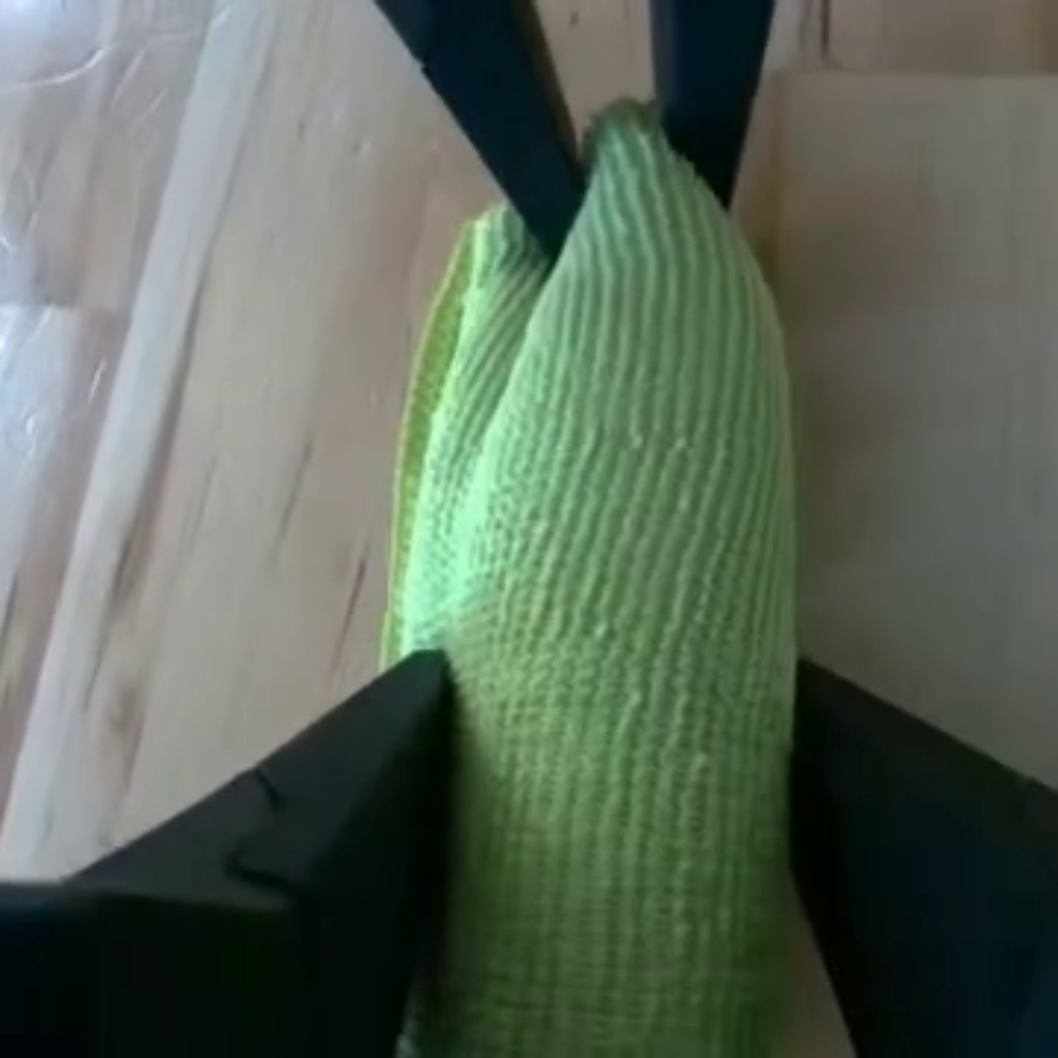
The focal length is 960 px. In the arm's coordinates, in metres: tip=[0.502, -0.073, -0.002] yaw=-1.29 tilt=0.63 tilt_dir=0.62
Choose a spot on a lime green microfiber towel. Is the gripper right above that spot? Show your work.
Lime green microfiber towel: pixel (618, 501)
Where the gripper would land: (624, 704)
Offset right in the image ~ 0.004 m
Offset up in the image ~ 0.018 m
Image right, in the arm's axes = (cos(yaw), sin(yaw)) = (cos(-1.29), sin(-1.29)) = (0.277, -0.961)
Image up, in the arm's axes = (-sin(yaw), cos(yaw)) = (0.961, 0.277)
Move = offset right * image right + offset up * image up = 0.004 * (0.277, -0.961) + 0.018 * (0.961, 0.277) = (0.018, 0.001) m
New position = tip + move = (0.502, -0.073) + (0.018, 0.001) = (0.520, -0.072) m
Length of the move = sqrt(0.018**2 + 0.001**2) = 0.018 m
Lined up (within 0.02 m)? 0.018 < 0.02, so yes
